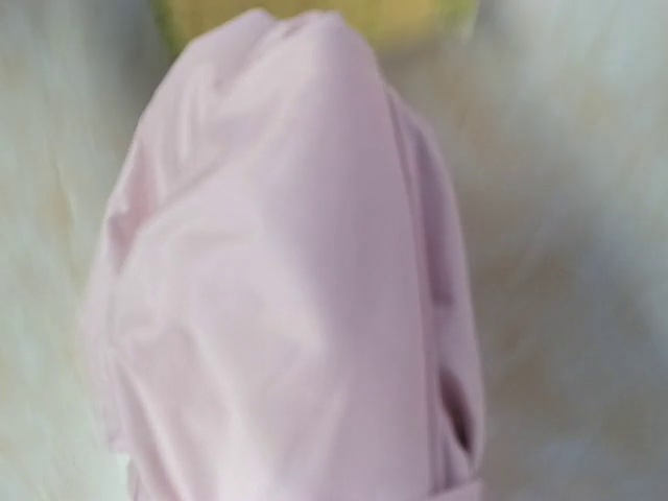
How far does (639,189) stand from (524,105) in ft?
0.20

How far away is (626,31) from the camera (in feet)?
0.73

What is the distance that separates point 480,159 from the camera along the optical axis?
0.21 m

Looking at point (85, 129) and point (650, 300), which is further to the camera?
point (85, 129)

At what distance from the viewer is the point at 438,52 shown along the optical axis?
23.8 centimetres

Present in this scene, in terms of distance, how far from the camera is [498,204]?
0.680 ft

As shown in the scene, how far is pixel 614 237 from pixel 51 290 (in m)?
0.25

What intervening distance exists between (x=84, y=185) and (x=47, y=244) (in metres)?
0.04

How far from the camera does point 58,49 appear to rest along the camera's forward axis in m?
0.29

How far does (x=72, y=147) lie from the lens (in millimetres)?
262

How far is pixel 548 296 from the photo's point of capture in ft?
0.63

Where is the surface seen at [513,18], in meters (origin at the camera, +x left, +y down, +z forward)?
(-0.089, -0.113, 0.238)

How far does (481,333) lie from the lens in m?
0.19

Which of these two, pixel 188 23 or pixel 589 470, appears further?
pixel 188 23

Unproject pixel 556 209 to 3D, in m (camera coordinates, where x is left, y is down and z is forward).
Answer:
(-0.091, -0.017, 0.202)

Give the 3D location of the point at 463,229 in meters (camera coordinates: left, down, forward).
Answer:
(-0.053, -0.009, 0.206)

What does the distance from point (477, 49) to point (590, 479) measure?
0.617 ft

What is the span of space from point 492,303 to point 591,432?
5.9cm

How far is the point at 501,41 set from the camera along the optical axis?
234mm

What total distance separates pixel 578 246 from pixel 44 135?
10.71 inches

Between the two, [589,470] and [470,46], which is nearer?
[589,470]
